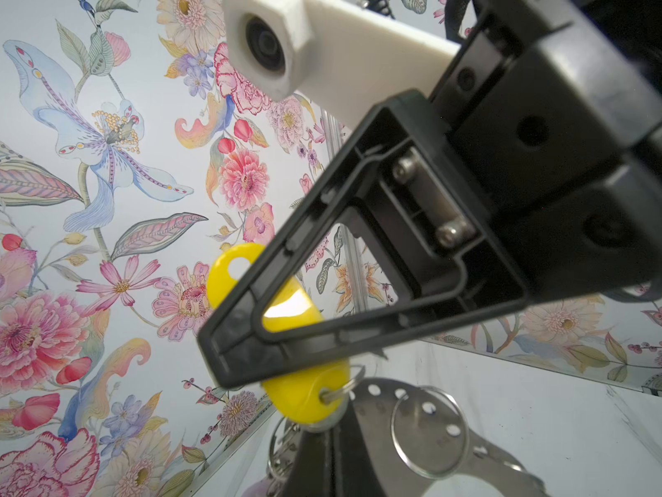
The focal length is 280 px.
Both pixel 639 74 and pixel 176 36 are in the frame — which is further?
pixel 176 36

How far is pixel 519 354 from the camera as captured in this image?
2.261ft

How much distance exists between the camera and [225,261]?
0.257 ft

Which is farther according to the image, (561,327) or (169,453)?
(561,327)

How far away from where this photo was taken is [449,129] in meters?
0.080

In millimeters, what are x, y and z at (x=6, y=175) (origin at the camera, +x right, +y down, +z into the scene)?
(-411, -87, 351)

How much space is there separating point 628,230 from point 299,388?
74mm

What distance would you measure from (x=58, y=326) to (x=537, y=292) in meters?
0.545

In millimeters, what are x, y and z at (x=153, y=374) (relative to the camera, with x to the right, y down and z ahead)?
(-304, 200, 482)

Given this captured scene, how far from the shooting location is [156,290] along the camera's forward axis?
482mm

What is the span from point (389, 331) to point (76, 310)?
0.511m

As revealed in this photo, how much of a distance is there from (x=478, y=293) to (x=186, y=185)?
1.826ft

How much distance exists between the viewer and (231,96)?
1.926ft

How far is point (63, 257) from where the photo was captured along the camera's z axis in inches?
15.44

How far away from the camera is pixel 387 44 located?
9.2cm

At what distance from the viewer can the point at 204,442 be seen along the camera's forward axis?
55.3 centimetres

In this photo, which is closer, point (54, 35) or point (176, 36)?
point (54, 35)
